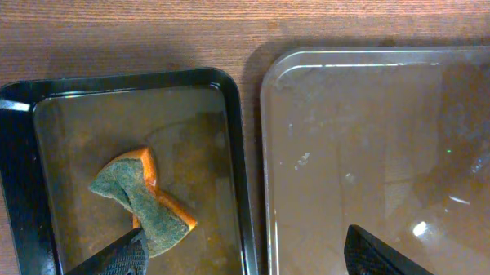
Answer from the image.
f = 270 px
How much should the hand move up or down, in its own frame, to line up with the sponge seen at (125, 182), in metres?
down 0.051 m
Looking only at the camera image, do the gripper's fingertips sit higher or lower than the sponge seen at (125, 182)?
lower
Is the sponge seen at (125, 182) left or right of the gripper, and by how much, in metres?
left 0.102 m
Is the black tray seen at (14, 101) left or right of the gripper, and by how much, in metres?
left 0.186 m
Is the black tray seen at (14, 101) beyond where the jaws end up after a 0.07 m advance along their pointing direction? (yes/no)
yes
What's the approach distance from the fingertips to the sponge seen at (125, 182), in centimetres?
11.4 cm
